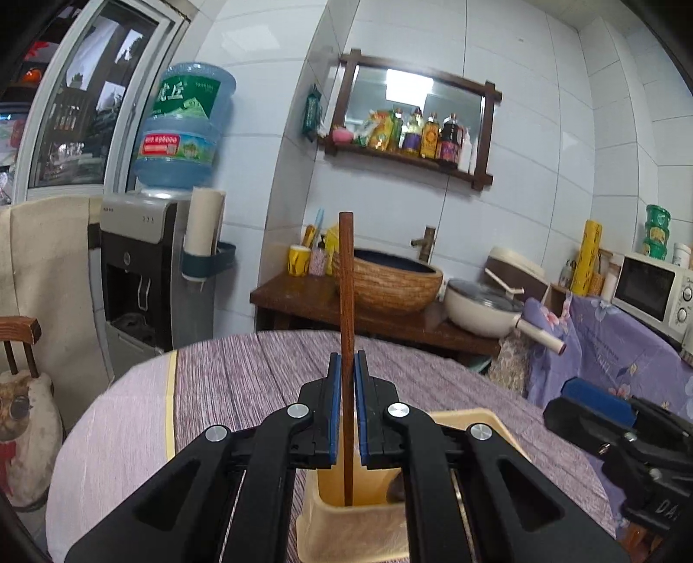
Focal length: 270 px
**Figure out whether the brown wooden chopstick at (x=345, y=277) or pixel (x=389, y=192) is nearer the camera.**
the brown wooden chopstick at (x=345, y=277)

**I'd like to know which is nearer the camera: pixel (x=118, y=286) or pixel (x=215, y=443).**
pixel (x=215, y=443)

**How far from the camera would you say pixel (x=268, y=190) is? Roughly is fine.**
29 inches

